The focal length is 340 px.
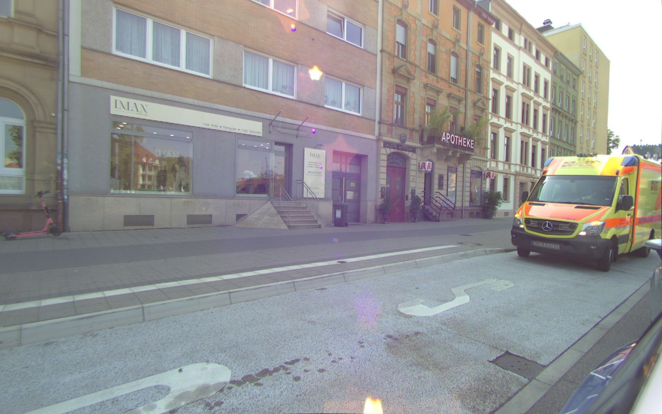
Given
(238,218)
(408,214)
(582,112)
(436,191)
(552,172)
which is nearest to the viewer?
(552,172)

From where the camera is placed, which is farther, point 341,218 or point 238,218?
point 341,218

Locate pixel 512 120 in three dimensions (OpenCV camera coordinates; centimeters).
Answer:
(1612, -692, 2974)

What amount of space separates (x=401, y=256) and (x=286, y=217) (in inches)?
286

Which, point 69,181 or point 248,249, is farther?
point 69,181

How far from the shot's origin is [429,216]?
73.9ft

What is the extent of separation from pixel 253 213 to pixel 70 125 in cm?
646

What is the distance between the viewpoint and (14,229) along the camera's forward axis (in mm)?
8581

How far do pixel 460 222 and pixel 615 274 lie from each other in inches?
504

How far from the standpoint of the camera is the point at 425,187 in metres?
22.9

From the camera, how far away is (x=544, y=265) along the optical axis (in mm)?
7462

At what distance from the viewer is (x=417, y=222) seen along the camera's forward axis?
19.6 metres

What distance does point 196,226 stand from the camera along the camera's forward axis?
1242 cm

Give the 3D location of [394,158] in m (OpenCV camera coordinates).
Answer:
(3.96, -2.47, 19.97)

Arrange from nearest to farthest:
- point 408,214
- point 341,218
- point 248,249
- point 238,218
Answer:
point 248,249 < point 238,218 < point 341,218 < point 408,214

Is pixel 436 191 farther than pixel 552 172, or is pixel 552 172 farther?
pixel 436 191

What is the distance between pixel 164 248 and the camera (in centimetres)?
795

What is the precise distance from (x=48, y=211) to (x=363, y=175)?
1357cm

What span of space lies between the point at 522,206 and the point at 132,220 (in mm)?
11688

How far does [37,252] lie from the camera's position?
7036mm

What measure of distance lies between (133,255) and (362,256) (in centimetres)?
474

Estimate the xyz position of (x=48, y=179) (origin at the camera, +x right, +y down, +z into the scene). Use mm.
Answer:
(-8055, -659, 9927)

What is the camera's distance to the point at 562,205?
7.90m
